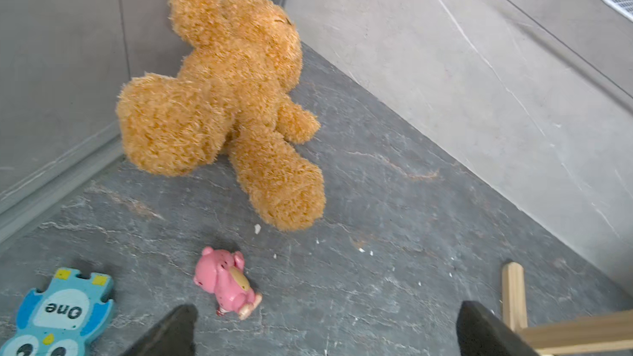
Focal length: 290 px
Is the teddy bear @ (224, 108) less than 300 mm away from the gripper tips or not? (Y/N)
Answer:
Y.
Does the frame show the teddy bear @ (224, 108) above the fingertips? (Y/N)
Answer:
Y.
